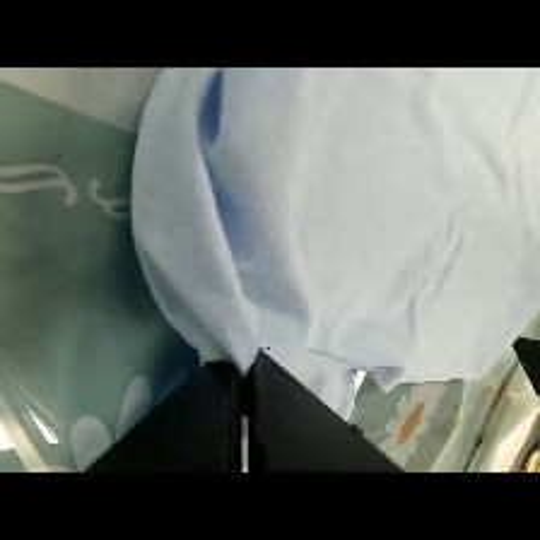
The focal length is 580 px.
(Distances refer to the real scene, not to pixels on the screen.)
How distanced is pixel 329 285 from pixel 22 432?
6.09 inches

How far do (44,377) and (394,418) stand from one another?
12.70 inches

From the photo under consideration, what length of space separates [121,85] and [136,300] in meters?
0.067

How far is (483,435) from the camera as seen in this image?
745 millimetres

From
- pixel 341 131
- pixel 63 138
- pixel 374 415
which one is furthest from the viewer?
pixel 374 415

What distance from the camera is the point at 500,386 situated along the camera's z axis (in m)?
0.712

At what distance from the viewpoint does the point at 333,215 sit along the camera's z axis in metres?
0.259

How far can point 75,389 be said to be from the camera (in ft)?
0.601

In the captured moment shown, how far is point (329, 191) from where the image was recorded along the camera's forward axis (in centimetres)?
24.9

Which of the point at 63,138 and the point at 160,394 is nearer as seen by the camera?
the point at 63,138

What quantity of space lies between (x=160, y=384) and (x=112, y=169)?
0.085 m

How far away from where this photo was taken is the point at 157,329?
201mm

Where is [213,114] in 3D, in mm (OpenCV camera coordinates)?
(-12, -50, 177)

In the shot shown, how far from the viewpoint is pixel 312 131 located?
22.5 cm

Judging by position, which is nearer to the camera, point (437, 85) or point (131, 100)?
point (131, 100)

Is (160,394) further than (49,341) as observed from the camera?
Yes

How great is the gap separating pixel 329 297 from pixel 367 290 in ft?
0.119

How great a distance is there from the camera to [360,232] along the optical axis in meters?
0.282

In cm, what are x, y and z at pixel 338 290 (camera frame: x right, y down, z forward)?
(4.3, 0.5, 28.6)

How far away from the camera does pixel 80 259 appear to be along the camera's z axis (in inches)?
6.61

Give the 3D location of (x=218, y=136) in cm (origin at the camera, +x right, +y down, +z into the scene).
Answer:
(-1.0, -4.4, 17.9)

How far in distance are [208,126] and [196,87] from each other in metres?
0.012

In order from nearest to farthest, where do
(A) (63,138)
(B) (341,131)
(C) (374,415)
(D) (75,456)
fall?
(A) (63,138) → (D) (75,456) → (B) (341,131) → (C) (374,415)
